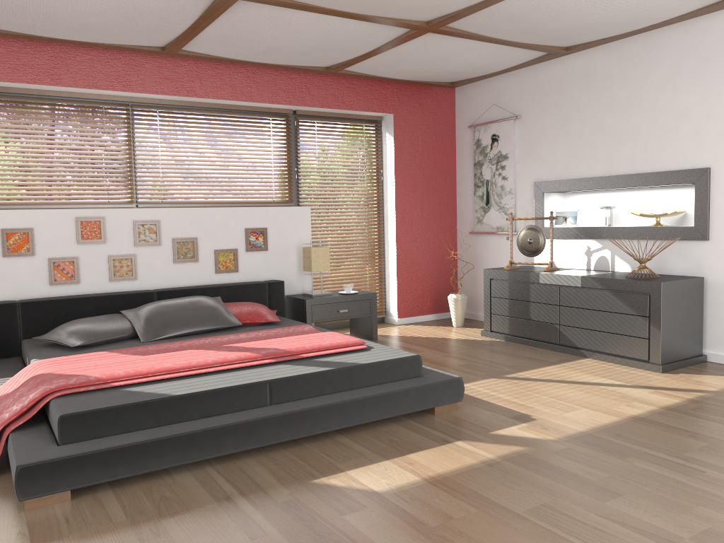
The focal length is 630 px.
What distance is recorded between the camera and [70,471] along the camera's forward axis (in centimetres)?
242

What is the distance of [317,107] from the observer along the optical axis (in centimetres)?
574

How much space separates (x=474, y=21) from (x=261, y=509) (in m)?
3.35

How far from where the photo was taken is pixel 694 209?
4476 millimetres

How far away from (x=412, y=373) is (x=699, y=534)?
166 cm

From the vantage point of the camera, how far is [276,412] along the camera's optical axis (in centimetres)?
291

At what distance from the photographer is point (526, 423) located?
3.23m

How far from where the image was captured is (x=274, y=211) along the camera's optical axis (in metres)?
5.47

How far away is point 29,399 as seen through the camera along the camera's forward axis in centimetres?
281

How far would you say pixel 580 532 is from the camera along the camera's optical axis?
211 cm

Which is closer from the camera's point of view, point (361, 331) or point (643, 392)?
point (643, 392)

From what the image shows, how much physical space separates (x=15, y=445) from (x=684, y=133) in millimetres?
4554

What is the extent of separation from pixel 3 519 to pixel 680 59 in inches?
192

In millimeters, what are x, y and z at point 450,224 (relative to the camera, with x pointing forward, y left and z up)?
(6643, -933, 498)

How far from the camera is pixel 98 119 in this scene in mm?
4984

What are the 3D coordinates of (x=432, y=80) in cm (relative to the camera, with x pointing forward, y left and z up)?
(599, -67, 182)

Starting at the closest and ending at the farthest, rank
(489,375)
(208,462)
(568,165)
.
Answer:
(208,462)
(489,375)
(568,165)

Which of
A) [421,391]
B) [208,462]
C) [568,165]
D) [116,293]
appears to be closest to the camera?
[208,462]

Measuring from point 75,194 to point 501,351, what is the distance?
355cm

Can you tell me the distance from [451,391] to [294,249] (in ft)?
8.42

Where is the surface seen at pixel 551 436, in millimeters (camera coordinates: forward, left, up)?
(3031, -918, -798)

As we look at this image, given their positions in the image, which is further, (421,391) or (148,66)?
(148,66)

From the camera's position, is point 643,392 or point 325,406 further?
point 643,392
